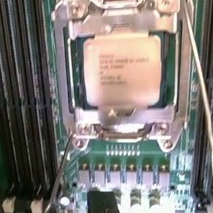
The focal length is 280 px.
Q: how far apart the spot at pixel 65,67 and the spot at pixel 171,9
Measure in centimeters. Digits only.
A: 6.5
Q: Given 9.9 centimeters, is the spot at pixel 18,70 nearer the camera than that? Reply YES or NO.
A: NO
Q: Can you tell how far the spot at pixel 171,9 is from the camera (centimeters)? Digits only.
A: 15.3
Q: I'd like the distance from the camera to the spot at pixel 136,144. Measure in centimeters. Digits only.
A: 18.3
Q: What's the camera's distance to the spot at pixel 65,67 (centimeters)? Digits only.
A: 16.8
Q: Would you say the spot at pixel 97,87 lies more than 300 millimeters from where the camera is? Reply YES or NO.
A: NO
